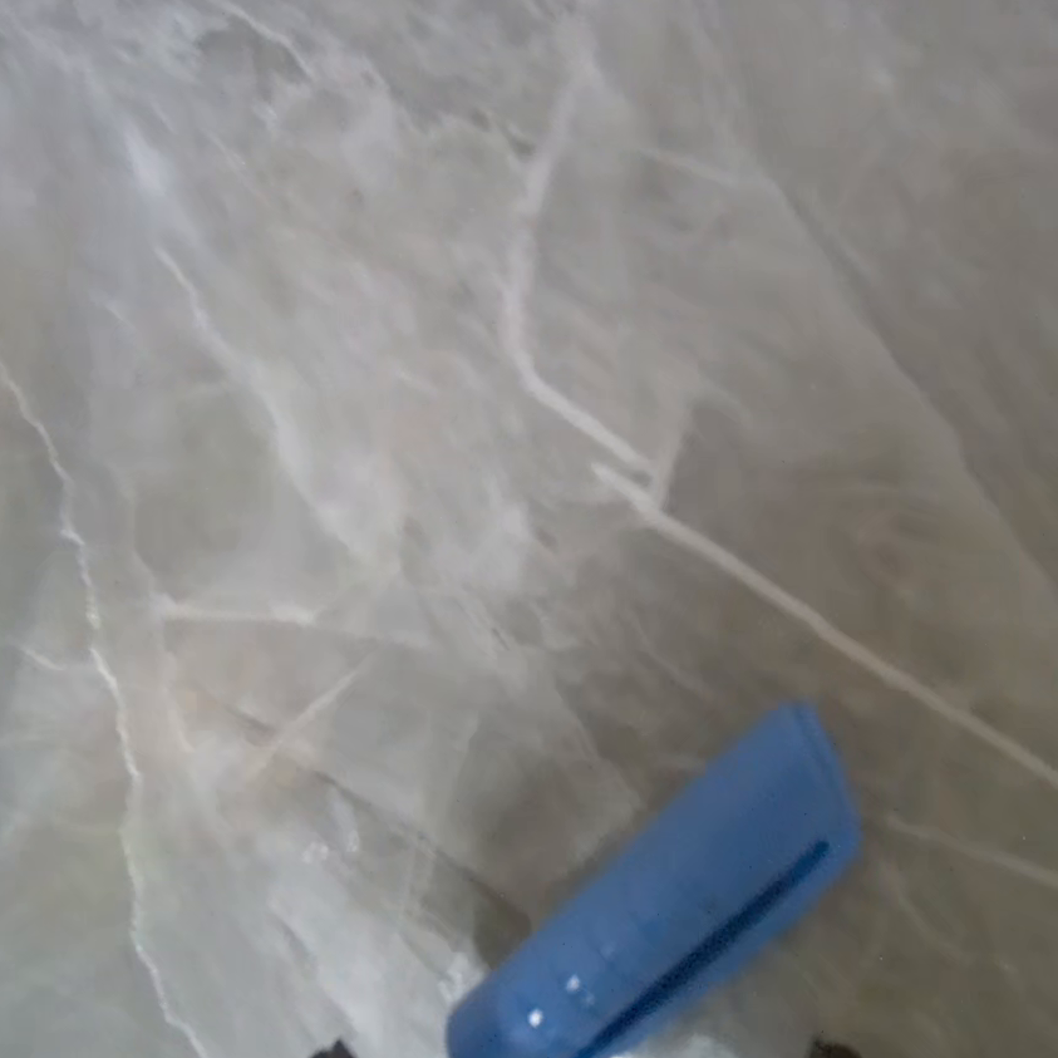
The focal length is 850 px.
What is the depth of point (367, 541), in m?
0.113
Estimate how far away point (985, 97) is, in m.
0.083
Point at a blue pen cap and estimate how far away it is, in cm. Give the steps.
Position in the image: (757, 836)
Endpoints: (609, 863), (717, 984)
Size in the image = sqrt((717 - 609)^2 + (984 - 863)^2) = 162 px
Real size: about 1.8 cm
Distance from the camera = focal length * real size / size in the image = 850 * 1.8 / 162 = 9.4 cm
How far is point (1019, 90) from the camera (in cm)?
8.2
